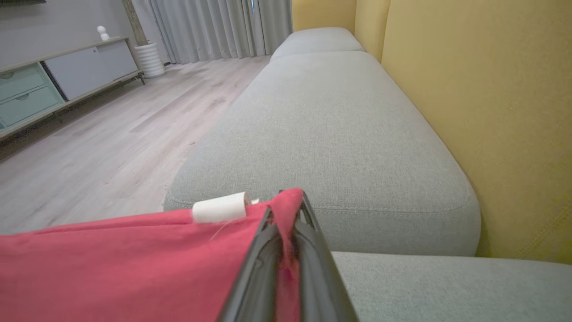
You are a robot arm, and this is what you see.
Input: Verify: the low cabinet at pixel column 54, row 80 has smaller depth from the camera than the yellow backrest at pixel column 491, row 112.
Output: no
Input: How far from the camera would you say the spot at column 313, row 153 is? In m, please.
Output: The spot at column 313, row 153 sits about 0.401 metres away.
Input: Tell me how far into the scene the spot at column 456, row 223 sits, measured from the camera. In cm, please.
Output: About 31.7 centimetres from the camera.
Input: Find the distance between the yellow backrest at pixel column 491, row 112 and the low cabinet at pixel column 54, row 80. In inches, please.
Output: Estimated: 99.6 inches.
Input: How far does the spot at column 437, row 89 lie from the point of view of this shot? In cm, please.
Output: Close to 52.1 centimetres.
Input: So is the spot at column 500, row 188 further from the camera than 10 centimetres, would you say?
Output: yes
